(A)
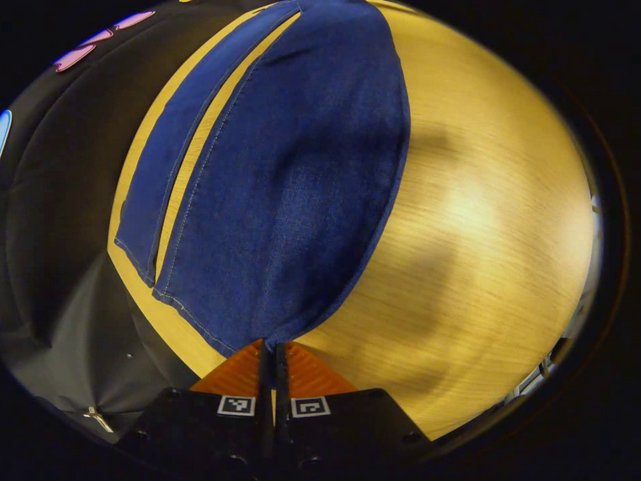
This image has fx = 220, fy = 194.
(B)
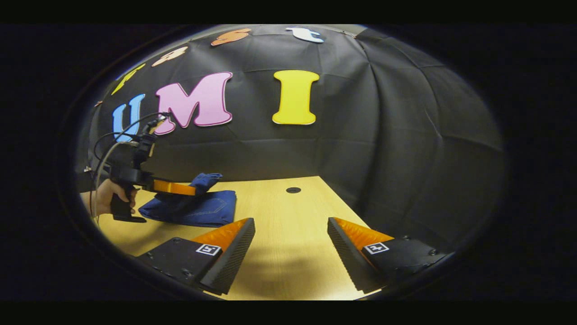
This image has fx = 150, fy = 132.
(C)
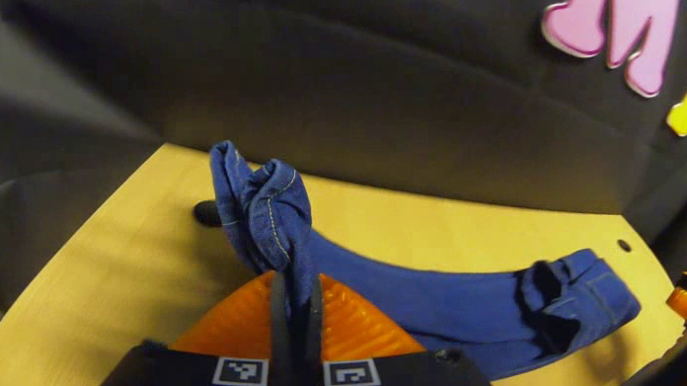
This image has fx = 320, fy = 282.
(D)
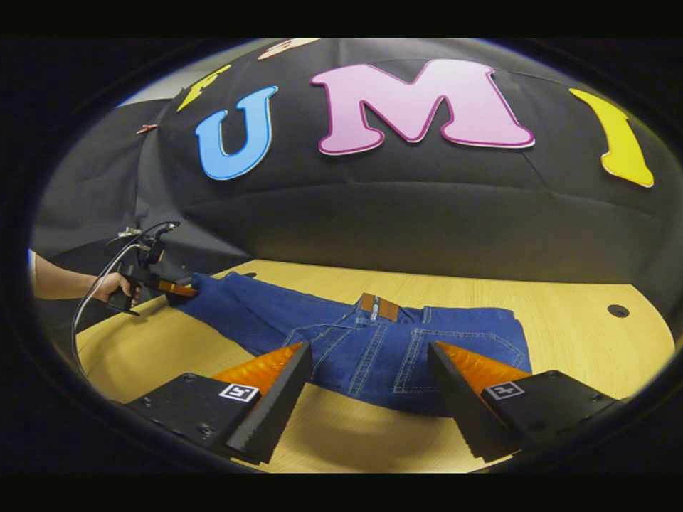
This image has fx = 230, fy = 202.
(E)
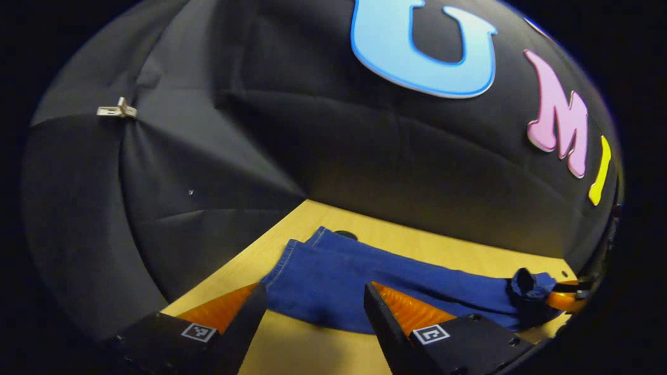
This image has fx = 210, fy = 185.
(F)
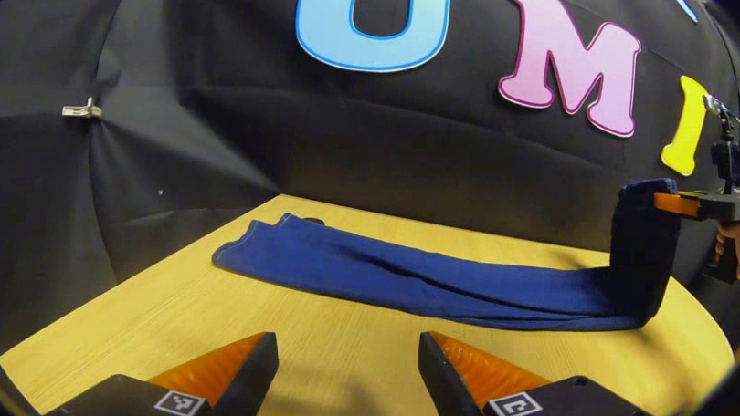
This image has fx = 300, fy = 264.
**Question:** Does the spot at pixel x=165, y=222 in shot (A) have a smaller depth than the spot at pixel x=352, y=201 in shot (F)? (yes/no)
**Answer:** yes

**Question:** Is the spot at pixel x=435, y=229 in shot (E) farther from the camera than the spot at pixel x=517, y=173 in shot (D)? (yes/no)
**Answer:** yes

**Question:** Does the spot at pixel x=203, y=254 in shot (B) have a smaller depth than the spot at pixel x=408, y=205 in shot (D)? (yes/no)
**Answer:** yes

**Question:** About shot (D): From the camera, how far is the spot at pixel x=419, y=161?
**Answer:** 35.6cm

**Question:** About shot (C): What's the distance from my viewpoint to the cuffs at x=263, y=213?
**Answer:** 16.3cm

